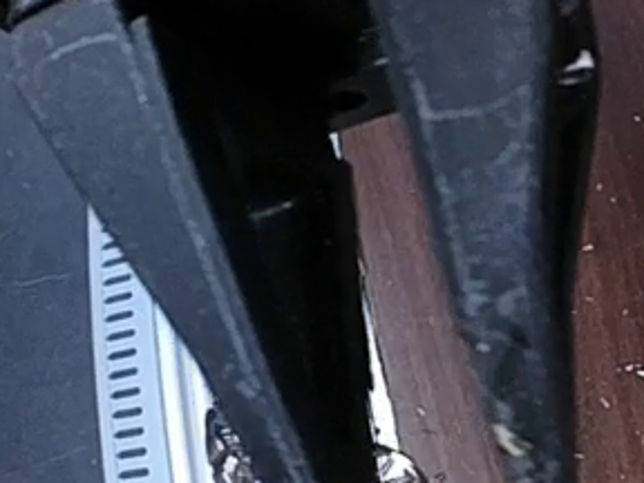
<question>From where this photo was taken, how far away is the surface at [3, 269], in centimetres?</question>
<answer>The camera is 45 centimetres from the surface at [3, 269].</answer>
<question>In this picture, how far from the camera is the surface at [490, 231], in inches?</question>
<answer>Estimated at 3 inches.</answer>
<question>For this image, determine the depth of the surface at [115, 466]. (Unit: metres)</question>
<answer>0.39 metres from the camera.</answer>
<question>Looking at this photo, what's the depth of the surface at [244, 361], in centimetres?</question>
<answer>Its depth is about 8 centimetres.</answer>
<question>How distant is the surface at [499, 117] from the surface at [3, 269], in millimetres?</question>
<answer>Estimated: 434 millimetres.</answer>
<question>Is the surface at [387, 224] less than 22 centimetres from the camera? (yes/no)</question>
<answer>No.</answer>
